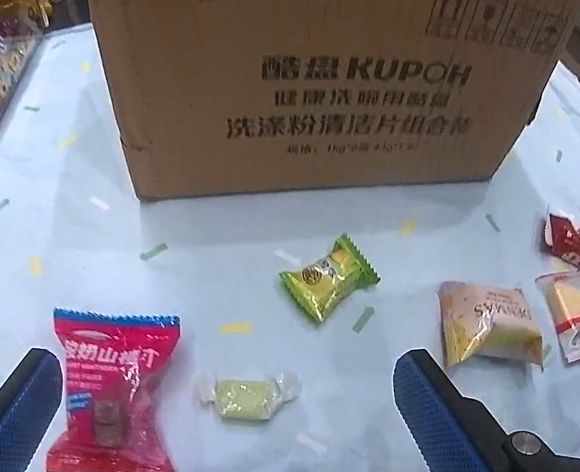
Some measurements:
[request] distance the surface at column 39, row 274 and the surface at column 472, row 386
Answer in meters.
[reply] ~0.233 meters
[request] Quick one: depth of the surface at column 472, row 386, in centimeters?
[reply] ~19.5 centimeters
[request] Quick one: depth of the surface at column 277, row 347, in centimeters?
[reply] ~19.8 centimeters
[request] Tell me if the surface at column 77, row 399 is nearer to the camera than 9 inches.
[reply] Yep
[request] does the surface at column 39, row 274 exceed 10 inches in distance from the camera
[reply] Nope
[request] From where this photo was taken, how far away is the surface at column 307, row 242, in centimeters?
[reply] ~23.3 centimeters
